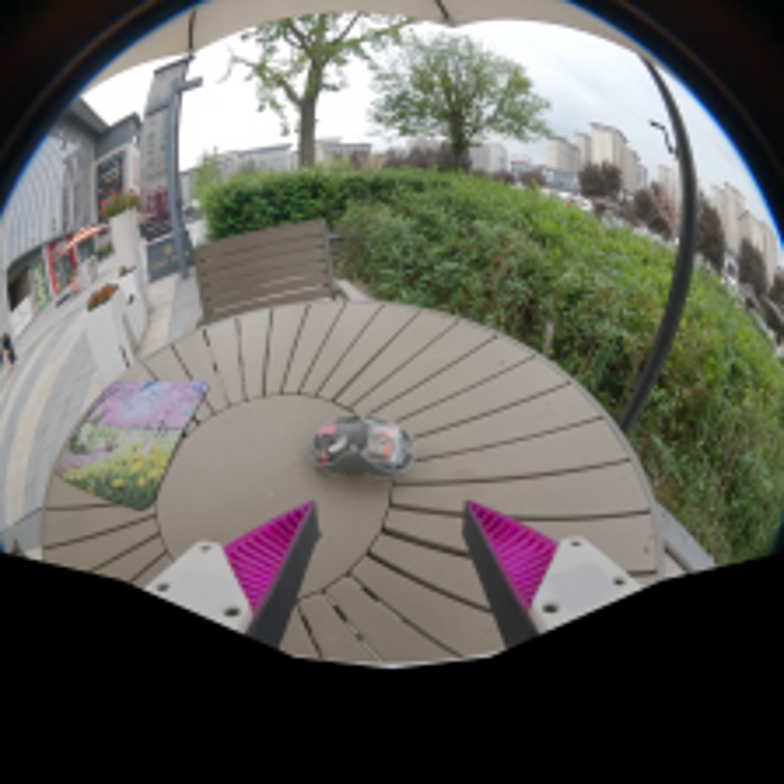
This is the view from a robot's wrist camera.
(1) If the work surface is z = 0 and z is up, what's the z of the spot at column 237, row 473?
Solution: 0.0 cm
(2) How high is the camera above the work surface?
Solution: 23.9 cm
